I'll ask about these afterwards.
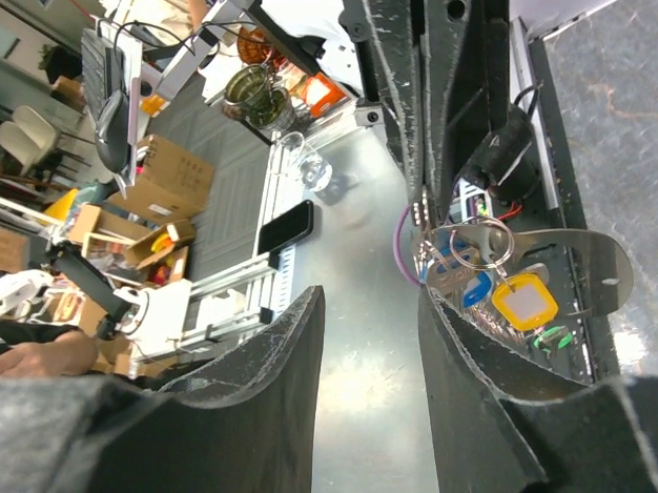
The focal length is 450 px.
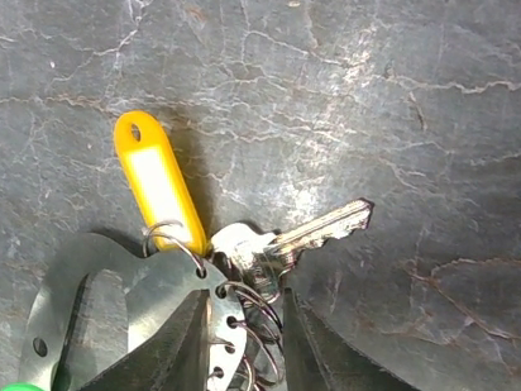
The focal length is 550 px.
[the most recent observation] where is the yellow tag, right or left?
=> Left.
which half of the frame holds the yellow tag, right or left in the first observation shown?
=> Right.
